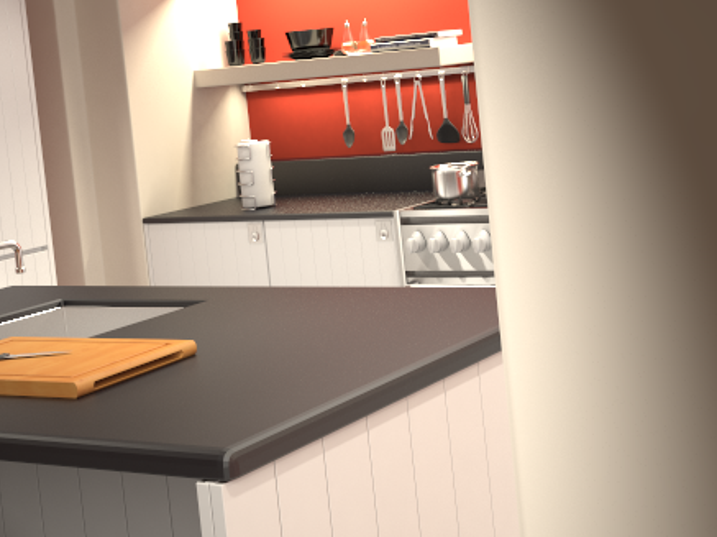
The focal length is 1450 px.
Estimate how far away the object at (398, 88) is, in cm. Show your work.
Endpoints: (398, 74), (402, 144)
True span ≈ 32.6 cm
Span in pixels = √((402 - 398)² + (144 - 74)²) = 70 px
Depth = focal length · true span / span in pixels = 1450 · 32.6 / 70 = 675.3 cm
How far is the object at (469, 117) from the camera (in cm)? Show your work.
Endpoints: (463, 73), (476, 143)
True span ≈ 31.9 cm
Span in pixels = √((476 - 463)² + (143 - 73)²) = 71 px
Depth = focal length · true span / span in pixels = 1450 · 31.9 / 71 = 651.5 cm
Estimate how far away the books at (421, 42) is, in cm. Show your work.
Endpoints: (370, 46), (460, 37)
True span ≈ 39.9 cm
Span in pixels = √((460 - 370)² + (46 - 37)²) = 90 px
Depth = focal length · true span / span in pixels = 1450 · 39.9 / 90 = 642.8 cm
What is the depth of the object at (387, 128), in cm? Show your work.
Endpoints: (383, 77), (383, 152)
True span ≈ 35.3 cm
Span in pixels = 152 - 77 = 75 px
Depth = focal length · true span / span in pixels = 1450 · 35.3 / 75 = 682.5 cm
